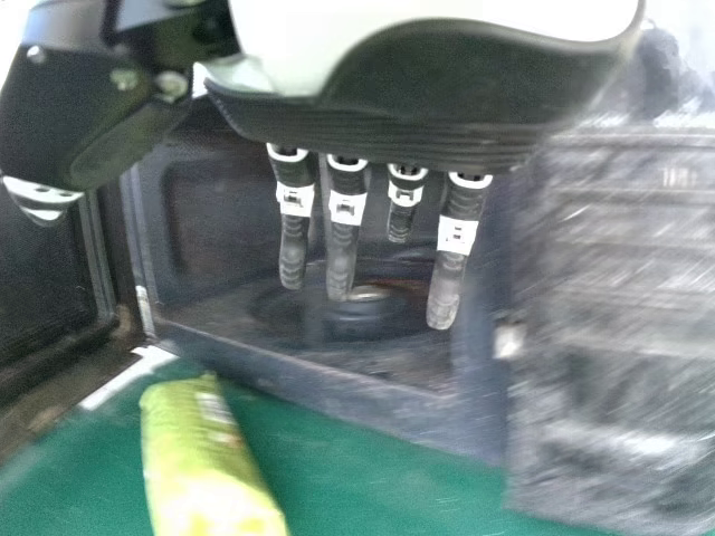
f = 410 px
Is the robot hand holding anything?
No, its fingers are empty.
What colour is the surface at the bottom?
The surface is green.
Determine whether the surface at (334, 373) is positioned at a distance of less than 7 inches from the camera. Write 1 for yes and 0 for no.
0
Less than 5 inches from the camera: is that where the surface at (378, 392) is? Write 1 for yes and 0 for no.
0
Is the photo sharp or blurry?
It is blurry, with motion streaks on the right side.
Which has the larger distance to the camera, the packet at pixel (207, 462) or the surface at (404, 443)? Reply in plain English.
The more distant is the surface at (404, 443).
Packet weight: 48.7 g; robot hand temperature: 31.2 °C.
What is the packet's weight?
48.7 g
